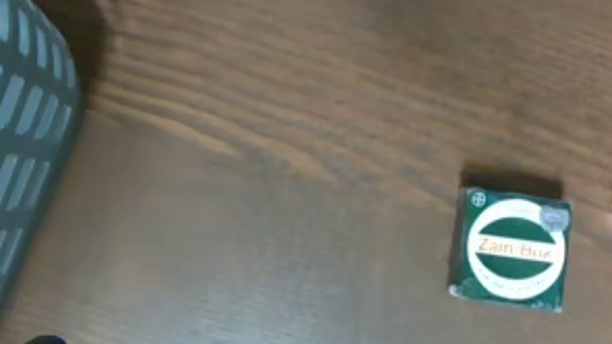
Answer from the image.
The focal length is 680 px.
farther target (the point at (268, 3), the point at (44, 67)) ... the point at (268, 3)
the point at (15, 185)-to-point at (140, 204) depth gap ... 3.2 inches
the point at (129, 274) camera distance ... 16.3 inches
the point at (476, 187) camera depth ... 16.0 inches
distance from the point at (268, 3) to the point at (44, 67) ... 5.9 inches
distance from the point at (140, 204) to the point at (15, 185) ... 3.6 inches
